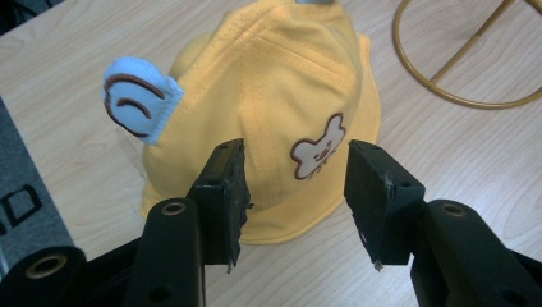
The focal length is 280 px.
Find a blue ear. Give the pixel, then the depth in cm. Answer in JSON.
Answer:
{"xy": [137, 99], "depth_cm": 13.5}

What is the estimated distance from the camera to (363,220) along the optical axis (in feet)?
0.299

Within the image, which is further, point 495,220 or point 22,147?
point 22,147

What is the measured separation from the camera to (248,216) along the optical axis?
8.18 inches

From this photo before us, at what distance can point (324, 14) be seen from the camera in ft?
0.547

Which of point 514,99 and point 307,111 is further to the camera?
point 514,99

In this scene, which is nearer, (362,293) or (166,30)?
(362,293)

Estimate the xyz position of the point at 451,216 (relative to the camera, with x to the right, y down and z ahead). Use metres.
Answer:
(0.044, 0.015, 0.067)

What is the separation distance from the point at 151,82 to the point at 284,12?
2.93 inches

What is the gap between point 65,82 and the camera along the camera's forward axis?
0.940ft

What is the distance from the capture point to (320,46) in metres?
0.151

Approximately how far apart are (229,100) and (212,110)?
0.039ft

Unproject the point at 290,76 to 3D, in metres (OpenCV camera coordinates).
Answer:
(0.012, -0.043, 0.156)

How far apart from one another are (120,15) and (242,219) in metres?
0.321

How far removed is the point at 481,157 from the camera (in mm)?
237

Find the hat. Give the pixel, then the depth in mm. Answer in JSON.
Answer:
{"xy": [281, 90], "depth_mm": 156}

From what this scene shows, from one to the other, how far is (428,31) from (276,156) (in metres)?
0.240

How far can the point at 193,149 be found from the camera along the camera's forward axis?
0.483ft

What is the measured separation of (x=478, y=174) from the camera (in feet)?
0.763
